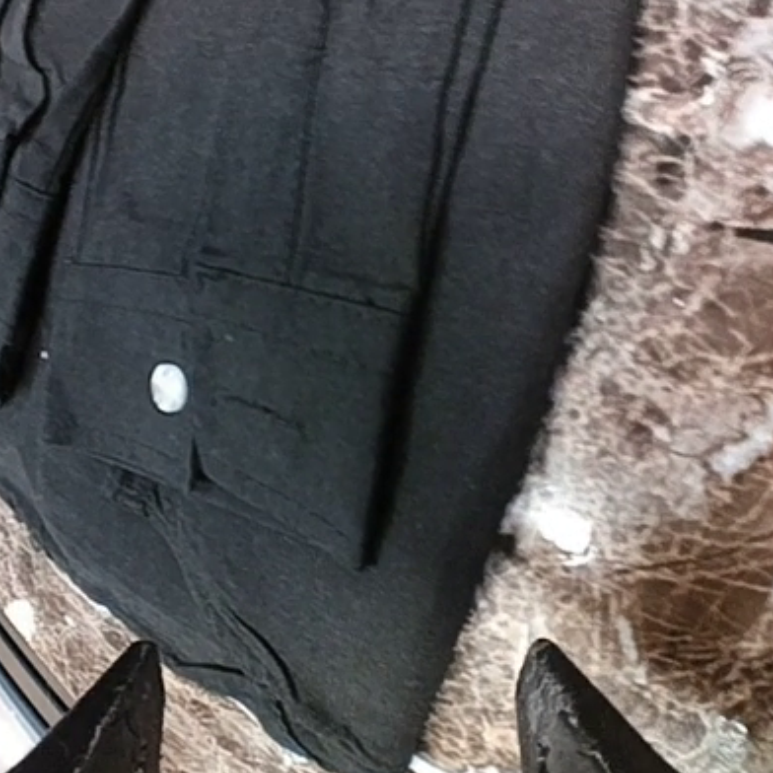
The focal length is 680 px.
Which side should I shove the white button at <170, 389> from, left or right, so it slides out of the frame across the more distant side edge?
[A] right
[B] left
B
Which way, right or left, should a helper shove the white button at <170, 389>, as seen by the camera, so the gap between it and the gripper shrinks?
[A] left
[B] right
B
